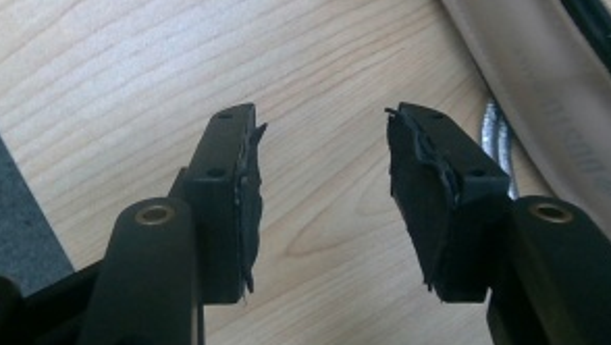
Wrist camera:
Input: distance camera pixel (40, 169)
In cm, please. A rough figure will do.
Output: Approximately 17 cm
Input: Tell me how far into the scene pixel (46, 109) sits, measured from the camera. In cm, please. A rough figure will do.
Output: Approximately 17 cm
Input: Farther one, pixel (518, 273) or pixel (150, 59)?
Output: Pixel (150, 59)
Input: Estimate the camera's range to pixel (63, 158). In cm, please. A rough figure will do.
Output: Approximately 17 cm
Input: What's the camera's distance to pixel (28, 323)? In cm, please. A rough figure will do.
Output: Approximately 6 cm
